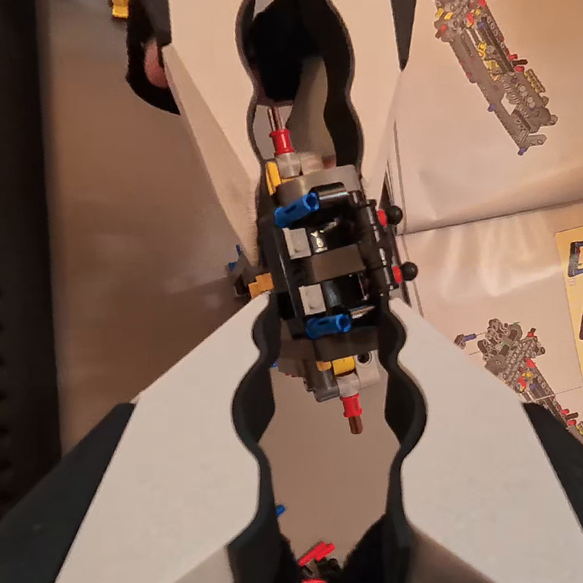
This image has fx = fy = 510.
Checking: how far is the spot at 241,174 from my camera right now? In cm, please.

Roughly 15.5 centimetres.

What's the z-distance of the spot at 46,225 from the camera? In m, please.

Roughly 0.354 metres.

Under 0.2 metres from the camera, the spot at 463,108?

No.

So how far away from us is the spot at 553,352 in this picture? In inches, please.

Roughly 14.1 inches.

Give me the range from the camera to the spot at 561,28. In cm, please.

Roughly 37.3 centimetres.

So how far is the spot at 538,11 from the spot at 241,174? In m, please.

Roughly 0.336 metres.

